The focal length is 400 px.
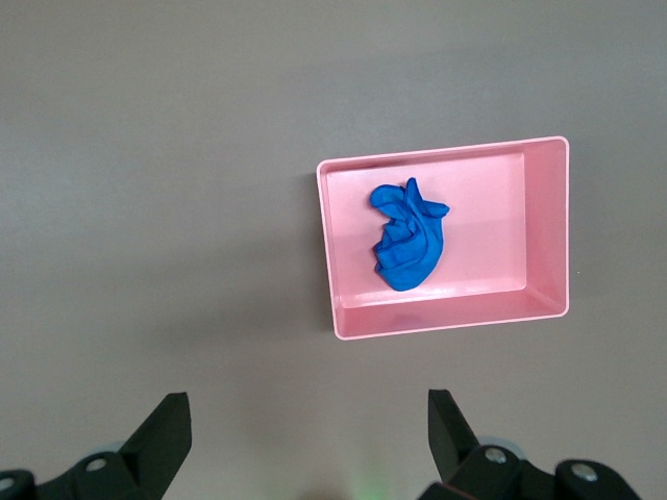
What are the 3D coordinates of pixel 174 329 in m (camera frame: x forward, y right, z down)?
(0.645, -0.259, 0.125)

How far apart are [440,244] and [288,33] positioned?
37.2 cm

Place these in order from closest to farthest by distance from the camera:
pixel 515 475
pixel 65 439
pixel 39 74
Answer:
pixel 515 475 < pixel 39 74 < pixel 65 439

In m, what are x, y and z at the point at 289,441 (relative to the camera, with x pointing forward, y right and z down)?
(0.685, -0.080, 0.324)

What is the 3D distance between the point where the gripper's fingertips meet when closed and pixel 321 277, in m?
0.47

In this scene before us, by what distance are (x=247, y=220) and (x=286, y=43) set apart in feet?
0.85

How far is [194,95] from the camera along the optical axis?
22.82 inches

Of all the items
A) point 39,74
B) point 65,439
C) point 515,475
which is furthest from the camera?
point 65,439

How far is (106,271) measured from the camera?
626mm

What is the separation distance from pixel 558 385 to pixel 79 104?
2.852ft

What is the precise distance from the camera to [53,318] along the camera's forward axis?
0.64m

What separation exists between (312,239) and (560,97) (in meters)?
0.42

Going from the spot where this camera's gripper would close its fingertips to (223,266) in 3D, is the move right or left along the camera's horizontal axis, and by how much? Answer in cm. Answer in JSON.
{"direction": "left", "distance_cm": 16.4}

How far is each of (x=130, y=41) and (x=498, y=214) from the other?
59.3 centimetres

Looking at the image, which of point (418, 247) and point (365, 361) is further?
point (365, 361)

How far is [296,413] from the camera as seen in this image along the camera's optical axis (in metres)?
0.68

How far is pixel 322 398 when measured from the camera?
671mm

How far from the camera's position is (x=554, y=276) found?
55.9 cm

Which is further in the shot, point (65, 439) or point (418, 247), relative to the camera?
point (65, 439)

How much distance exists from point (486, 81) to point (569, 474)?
23.31 inches

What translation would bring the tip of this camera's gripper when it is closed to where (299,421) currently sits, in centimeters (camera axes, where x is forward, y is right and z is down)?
(51.4, -5.1, 22.7)

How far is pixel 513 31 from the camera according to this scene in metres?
0.57

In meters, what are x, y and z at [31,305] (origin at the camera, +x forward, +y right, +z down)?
(0.636, -0.484, 0.086)

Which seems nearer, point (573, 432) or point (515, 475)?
point (515, 475)

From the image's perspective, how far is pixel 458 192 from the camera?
0.61m

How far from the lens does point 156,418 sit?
5.06 inches

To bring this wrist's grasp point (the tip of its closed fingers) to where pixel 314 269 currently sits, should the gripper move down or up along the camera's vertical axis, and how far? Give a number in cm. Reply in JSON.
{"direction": "up", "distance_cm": 3.2}
